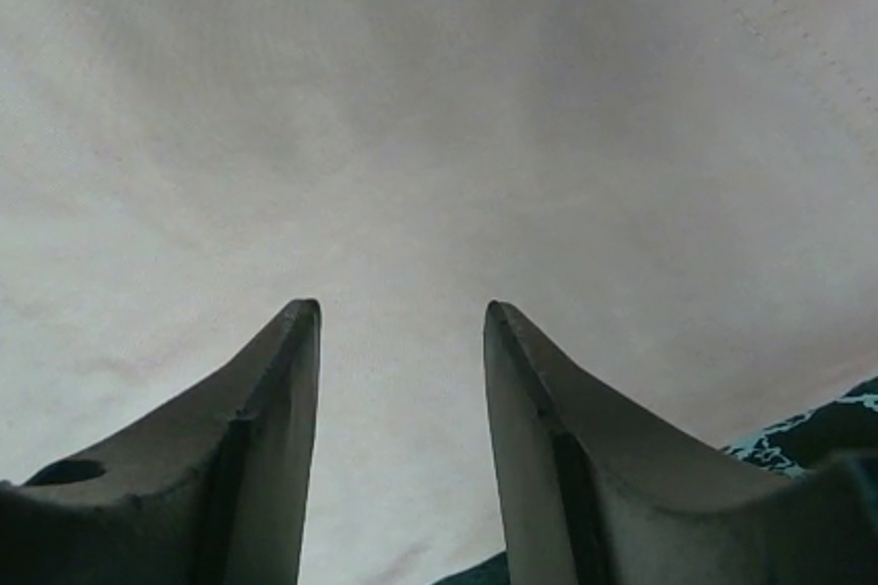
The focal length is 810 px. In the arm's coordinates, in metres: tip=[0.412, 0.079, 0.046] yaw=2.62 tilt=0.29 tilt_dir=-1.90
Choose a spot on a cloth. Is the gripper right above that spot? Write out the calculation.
Cloth: pixel (164, 25)
Where the gripper would land: (410, 210)
Gap right in the picture ≈ -0.048 m
Gap up in the picture ≈ 0.043 m
Picture right, in the arm's axes = (cos(yaw), sin(yaw)) = (cos(2.62), sin(2.62)) = (-0.867, 0.498)
Picture up, in the arm's axes = (-sin(yaw), cos(yaw)) = (-0.498, -0.867)
Move = gap right · picture right + gap up · picture up = -0.048 · (-0.867, 0.498) + 0.043 · (-0.498, -0.867) = (0.020, -0.061) m
New position = tip + move = (0.412, 0.079) + (0.020, -0.061) = (0.432, 0.018) m
Distance to move = √(0.020² + (-0.061)²) = 0.064 m
Lined up (within 0.02 m)? 0.064 ≥ 0.02, so no
